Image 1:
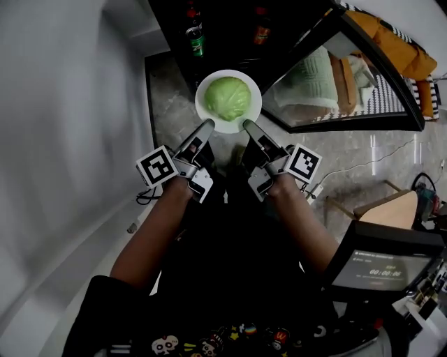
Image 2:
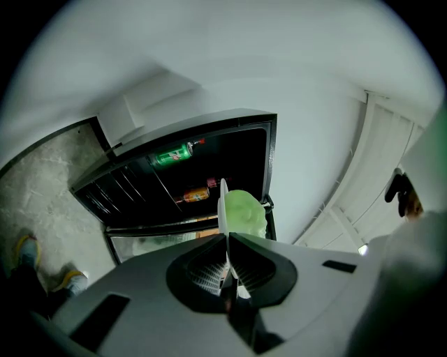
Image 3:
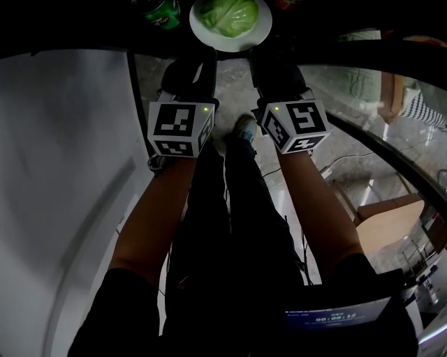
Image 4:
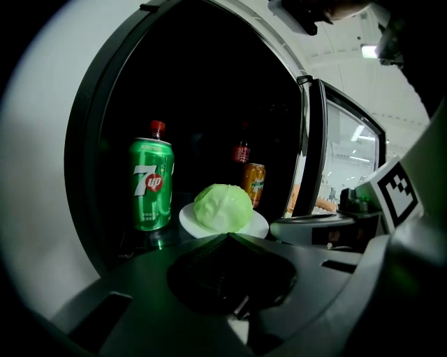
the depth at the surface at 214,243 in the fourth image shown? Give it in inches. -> approx. 3.2 in
